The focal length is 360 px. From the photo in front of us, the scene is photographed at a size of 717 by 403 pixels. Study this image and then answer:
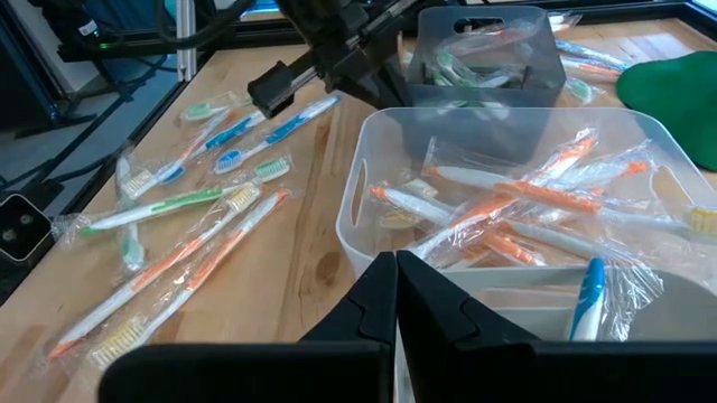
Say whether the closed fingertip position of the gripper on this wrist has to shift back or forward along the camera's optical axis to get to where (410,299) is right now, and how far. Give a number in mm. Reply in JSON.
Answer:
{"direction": "back", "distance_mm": 28}

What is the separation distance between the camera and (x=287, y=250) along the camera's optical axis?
0.289 m

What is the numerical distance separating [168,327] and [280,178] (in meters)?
0.161

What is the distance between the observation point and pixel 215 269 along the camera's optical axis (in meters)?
0.281

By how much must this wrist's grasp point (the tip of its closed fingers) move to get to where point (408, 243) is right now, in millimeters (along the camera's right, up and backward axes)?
(21, -13, -162)

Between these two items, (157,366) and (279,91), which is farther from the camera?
(279,91)

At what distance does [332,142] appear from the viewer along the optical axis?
389 millimetres

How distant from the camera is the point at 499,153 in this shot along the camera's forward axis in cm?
28.6

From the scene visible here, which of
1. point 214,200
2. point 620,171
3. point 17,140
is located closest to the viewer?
point 620,171

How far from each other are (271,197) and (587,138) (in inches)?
10.02

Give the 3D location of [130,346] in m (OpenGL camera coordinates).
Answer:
(-0.157, -0.096, -0.238)

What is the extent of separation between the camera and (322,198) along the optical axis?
329mm

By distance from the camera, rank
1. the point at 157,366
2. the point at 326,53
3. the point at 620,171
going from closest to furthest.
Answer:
the point at 157,366 < the point at 620,171 < the point at 326,53

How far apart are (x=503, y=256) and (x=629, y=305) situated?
79 mm

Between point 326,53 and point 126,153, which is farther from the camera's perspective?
point 126,153

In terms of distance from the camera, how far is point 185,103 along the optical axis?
482 mm

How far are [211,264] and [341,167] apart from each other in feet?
0.486

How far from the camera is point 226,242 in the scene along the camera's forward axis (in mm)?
293

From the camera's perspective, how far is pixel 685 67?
36.8cm

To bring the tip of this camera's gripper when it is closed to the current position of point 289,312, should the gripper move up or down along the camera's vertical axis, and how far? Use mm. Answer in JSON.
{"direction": "down", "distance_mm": 58}

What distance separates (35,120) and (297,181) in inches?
110.85

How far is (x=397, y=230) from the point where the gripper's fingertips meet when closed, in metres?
0.167

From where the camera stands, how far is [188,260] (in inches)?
11.34

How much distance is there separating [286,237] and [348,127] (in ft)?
0.542

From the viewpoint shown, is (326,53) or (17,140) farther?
(17,140)

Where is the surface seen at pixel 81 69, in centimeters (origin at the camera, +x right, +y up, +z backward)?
(-208.2, 96.0, -261.7)

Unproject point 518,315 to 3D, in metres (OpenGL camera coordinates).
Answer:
(0.072, -0.054, -0.171)
